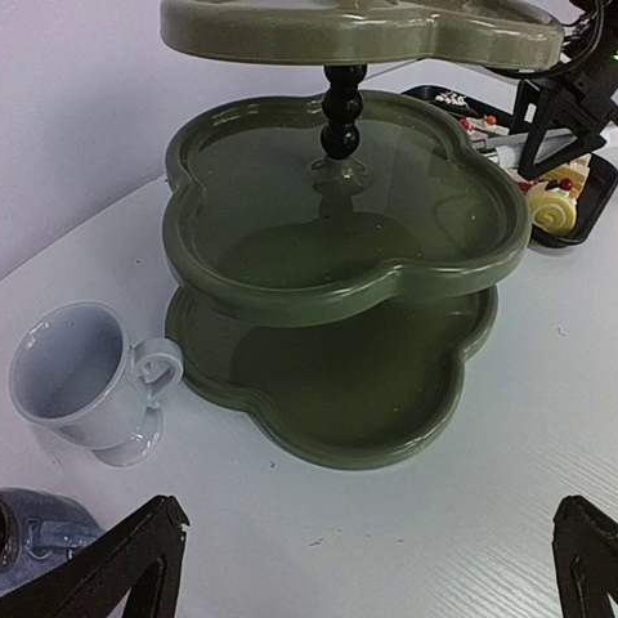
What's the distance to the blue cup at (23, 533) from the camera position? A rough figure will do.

~16cm.

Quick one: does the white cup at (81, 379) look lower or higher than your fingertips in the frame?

Higher.

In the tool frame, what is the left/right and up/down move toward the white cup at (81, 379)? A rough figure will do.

Left: 20cm, down: 7cm.

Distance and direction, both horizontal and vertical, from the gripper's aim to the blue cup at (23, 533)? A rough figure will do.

Left: 19cm, down: 9cm.

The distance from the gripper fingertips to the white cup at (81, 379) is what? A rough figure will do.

~26cm.

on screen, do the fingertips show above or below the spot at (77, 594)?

Above.

